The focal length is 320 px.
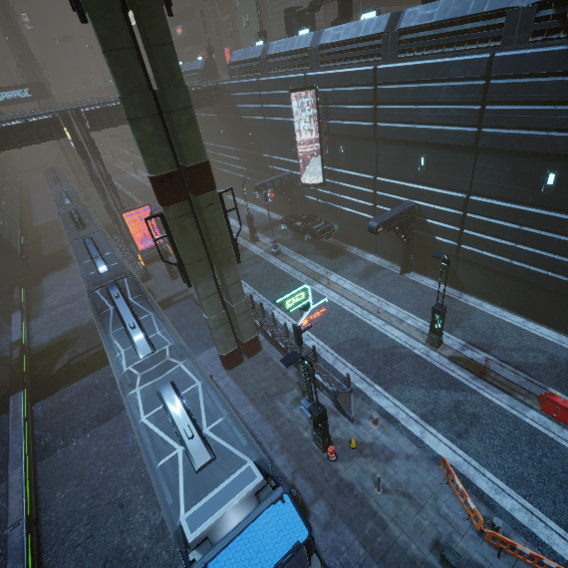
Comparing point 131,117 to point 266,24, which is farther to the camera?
point 266,24

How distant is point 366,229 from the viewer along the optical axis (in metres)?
23.2

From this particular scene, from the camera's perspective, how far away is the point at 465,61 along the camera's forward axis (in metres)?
13.2

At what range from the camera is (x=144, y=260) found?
89.6ft

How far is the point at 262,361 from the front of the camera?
55.8 ft

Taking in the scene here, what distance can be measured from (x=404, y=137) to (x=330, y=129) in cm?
589

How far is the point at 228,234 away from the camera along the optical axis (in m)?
13.7

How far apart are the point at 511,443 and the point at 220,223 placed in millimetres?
13988

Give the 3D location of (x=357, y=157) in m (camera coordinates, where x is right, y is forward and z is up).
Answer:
(4.89, 20.75, 8.39)

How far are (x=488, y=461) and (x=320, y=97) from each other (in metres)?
21.5

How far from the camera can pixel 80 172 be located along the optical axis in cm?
5396

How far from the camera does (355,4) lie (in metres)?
30.6

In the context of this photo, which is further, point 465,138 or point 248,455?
point 465,138

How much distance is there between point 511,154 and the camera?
13.6 m

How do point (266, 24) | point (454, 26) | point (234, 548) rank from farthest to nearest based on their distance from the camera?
point (266, 24) > point (454, 26) > point (234, 548)

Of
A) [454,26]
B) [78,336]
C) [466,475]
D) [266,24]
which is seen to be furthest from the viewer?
[266,24]

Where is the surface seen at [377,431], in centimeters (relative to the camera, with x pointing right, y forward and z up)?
(381, 1300, -598)

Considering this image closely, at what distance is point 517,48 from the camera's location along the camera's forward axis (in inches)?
470

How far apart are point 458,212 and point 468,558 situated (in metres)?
14.4

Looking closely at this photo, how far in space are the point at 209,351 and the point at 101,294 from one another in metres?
6.30

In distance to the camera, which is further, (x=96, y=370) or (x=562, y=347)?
(x=96, y=370)

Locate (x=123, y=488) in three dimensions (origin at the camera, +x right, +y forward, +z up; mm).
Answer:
(-6794, 14032, -8654)

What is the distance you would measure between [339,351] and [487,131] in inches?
488
